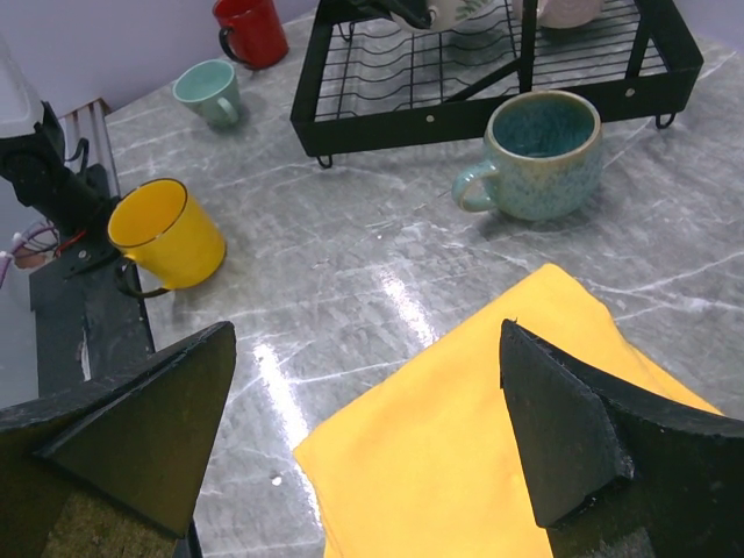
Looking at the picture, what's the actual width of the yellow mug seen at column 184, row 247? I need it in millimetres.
92 millimetres
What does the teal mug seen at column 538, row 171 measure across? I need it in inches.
3.9 inches
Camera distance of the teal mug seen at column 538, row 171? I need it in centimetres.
37.2 centimetres
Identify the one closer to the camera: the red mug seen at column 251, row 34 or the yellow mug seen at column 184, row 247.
the yellow mug
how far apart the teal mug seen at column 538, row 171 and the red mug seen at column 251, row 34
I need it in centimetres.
50.3 centimetres
